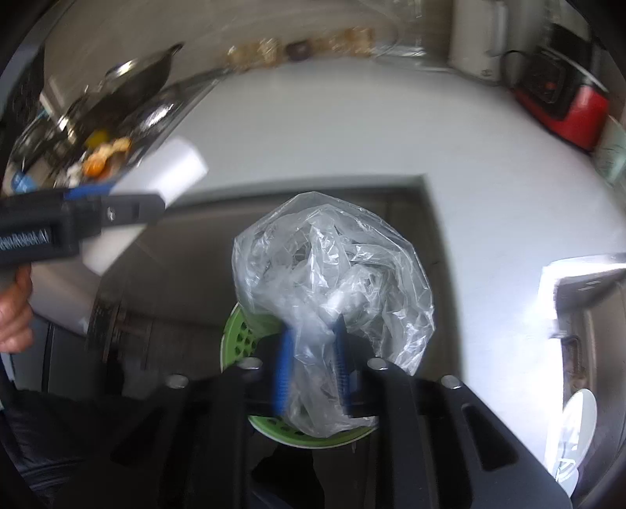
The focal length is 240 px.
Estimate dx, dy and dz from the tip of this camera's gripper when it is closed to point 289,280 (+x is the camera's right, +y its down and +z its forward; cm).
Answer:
(-1.1, -2.6, -2.1)

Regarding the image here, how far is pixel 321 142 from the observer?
266mm

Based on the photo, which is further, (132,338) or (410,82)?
(132,338)

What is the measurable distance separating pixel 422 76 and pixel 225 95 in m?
0.446

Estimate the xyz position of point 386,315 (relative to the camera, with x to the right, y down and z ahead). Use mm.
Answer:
(33, 26, 101)

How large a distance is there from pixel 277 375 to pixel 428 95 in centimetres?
46.5

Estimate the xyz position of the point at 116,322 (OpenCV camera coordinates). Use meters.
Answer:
(-1.183, 0.387, 1.056)

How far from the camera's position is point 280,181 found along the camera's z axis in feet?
0.798

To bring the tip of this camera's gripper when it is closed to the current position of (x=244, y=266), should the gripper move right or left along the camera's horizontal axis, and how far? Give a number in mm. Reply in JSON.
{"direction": "left", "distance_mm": 35}

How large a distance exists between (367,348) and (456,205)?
179 mm

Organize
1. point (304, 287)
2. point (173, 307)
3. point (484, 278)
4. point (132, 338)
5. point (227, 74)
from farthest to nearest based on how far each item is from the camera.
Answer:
point (132, 338), point (173, 307), point (227, 74), point (484, 278), point (304, 287)

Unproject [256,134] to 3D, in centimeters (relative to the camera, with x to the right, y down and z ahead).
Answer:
(-7.9, -17.3, 30.1)

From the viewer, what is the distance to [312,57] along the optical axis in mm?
505

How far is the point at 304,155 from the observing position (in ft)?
0.845

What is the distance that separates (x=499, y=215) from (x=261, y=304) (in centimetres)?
23.0

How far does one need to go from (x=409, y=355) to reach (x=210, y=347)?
3.563 ft

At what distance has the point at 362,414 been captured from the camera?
0.061 m

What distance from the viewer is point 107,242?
4.13 inches

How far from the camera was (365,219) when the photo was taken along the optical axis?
0.123m

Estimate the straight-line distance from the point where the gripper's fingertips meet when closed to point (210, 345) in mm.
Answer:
1042

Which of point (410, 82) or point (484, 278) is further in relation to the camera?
point (410, 82)

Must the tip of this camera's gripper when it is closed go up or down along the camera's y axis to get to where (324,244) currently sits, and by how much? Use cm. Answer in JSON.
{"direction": "up", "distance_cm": 4.3}

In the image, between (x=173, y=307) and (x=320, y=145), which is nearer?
(x=320, y=145)

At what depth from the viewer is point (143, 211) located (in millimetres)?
107

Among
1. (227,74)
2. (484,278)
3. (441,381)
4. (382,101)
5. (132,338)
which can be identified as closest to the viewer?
(441,381)

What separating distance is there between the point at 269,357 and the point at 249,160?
0.820 feet

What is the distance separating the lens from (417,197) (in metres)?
0.243
